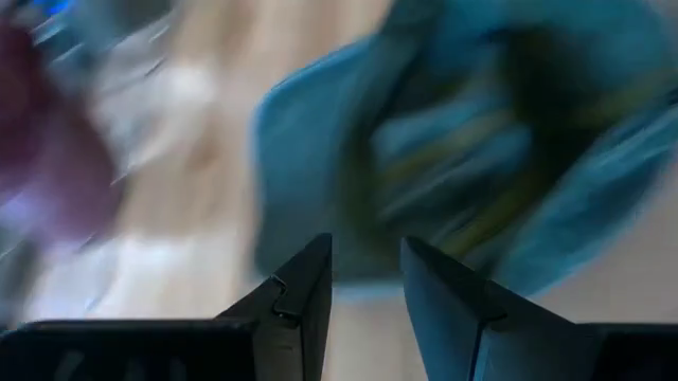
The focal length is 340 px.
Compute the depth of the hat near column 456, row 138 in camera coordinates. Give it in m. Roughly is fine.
0.22 metres.

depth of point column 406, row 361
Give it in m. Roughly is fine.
0.20 metres.

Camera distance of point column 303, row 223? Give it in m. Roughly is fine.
0.26 metres.

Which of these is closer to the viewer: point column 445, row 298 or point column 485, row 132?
Point column 445, row 298.

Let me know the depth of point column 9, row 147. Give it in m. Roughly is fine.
0.31 metres.

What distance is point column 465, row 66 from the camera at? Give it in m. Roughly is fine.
0.23 metres.

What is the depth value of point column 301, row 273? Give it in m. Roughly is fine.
0.08 metres.

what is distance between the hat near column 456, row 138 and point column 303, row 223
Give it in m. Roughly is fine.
0.12 metres.

